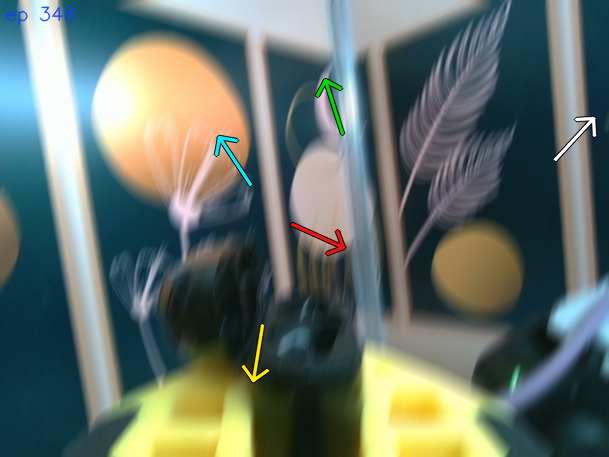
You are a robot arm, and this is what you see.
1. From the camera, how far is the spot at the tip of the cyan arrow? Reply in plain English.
It's roughly 65.5 cm from the lens.
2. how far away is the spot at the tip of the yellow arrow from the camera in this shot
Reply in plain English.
That's 6.5 cm.
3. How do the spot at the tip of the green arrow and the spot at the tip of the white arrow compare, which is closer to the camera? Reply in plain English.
It looks like the spot at the tip of the white arrow is nearer.
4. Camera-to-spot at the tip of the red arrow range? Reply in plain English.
That's 89.0 cm.
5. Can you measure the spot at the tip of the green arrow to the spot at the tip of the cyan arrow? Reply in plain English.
They're about 34.2 cm apart.
